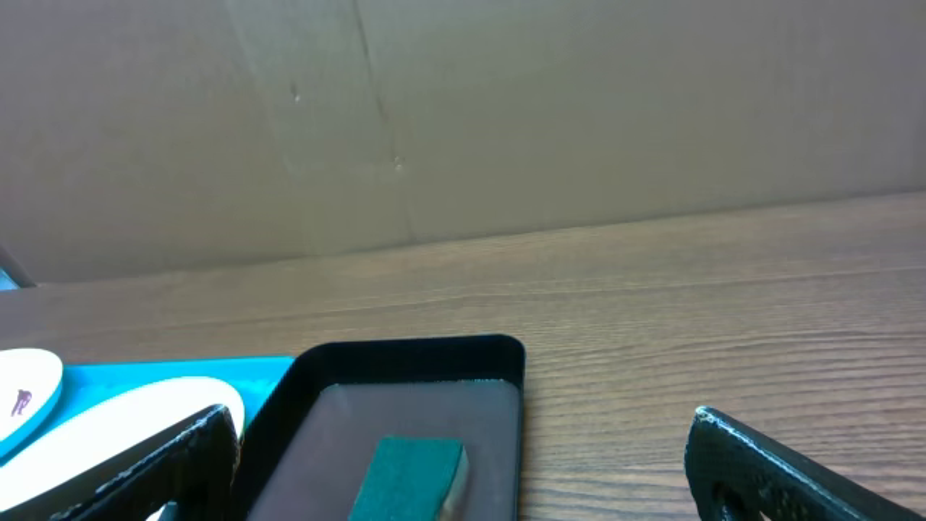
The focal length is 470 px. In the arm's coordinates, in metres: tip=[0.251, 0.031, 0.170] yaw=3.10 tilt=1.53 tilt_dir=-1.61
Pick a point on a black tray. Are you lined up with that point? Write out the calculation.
Black tray: at (405, 361)
Where the gripper would land if lowered vertically: below the picture
Error right in the picture ≈ -0.074 m
Error up in the picture ≈ 0.234 m
Picture right, in the arm's axes = (cos(yaw), sin(yaw)) = (cos(3.10), sin(3.10)) = (-0.999, 0.042)
Picture up, in the arm's axes = (-sin(yaw), cos(yaw)) = (-0.042, -0.999)
Move = error right × picture right + error up × picture up = -0.074 × (-0.999, 0.042) + 0.234 × (-0.042, -0.999) = (0.064, -0.237) m
Goal = tip + move = (0.251, 0.031) + (0.064, -0.237) = (0.315, -0.206) m
Length of the move = √(0.064² + (-0.237)²) = 0.245 m
Lined up (within 0.02 m)? 0.245 ≥ 0.02, so no
